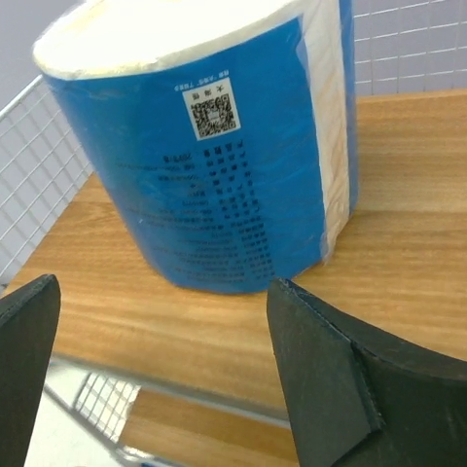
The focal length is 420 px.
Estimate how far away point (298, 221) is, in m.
0.149
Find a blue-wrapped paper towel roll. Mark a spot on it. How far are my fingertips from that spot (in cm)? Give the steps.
Where the fingertips would meet: pixel (162, 284), depth ≈ 14.9 cm
Blue-wrapped paper towel roll: pixel (200, 85), depth ≈ 11.0 cm
Ahead = object depth - fingertip depth = 11.0 - 14.9 = -3.9 cm
Right of the fingertips ≈ 1.1 cm
Down from the fingertips ≈ -5.7 cm
Total distance = √(ahead² + right² + down²) = √((-3.9)² + 1.1² + (-5.7)²) = 7.0 cm
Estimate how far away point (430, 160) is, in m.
0.193
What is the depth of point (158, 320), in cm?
17.9
